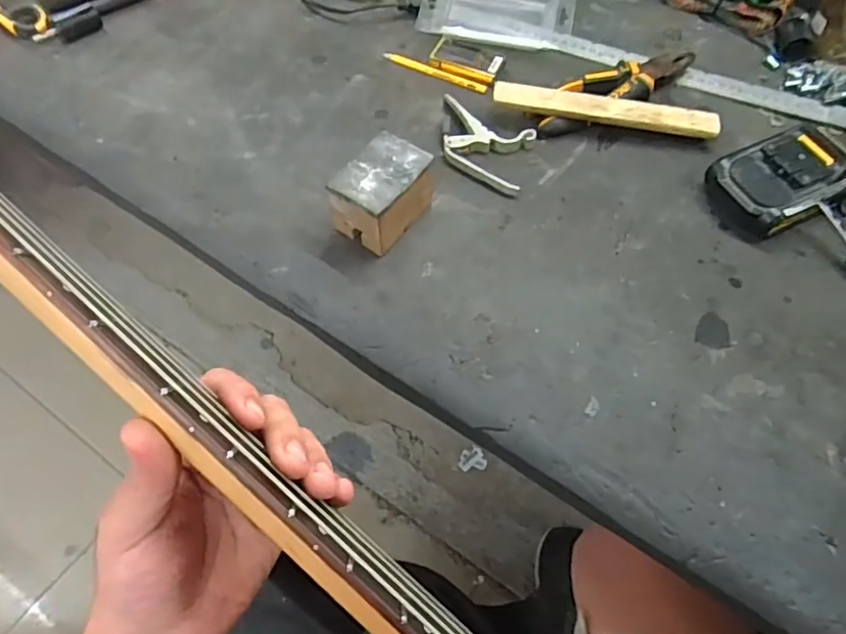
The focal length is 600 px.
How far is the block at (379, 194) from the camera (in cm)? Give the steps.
Opposite edges: (421, 148), (341, 233)
Real size ≈ 9.2 cm
Size in the image = √((421 - 341)² + (233 - 148)²) = 117 px
Distance from the camera = focal length · real size / size in the image = 600 · 9.2 / 117 = 47.2 cm
